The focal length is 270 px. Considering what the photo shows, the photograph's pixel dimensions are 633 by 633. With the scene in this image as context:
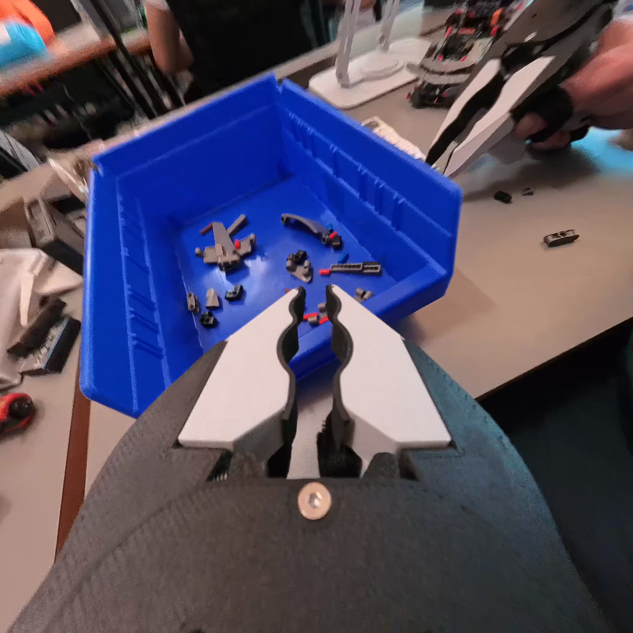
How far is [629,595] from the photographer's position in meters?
0.17

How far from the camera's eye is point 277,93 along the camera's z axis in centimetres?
29.2

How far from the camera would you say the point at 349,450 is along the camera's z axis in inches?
6.84

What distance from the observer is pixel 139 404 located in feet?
0.47

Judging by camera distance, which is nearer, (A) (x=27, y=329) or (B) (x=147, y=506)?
(B) (x=147, y=506)

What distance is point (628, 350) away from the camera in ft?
0.68

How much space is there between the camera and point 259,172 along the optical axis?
34.8 centimetres

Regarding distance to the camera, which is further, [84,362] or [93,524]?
[84,362]

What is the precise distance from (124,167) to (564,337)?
43.1 cm

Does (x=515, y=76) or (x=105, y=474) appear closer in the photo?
(x=105, y=474)

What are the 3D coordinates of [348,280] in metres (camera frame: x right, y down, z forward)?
(0.030, -0.034, 0.249)

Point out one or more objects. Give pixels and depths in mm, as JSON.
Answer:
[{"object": "ribbed blue bin", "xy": [143, 192], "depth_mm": 306}]

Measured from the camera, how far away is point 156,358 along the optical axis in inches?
7.07

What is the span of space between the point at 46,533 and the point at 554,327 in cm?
39.0

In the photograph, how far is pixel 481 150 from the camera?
0.23 m

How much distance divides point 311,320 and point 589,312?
20.7cm

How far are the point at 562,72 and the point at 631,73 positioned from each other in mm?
55

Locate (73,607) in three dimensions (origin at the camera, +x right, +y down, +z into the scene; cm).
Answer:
(-3.5, 4.2, 3.8)
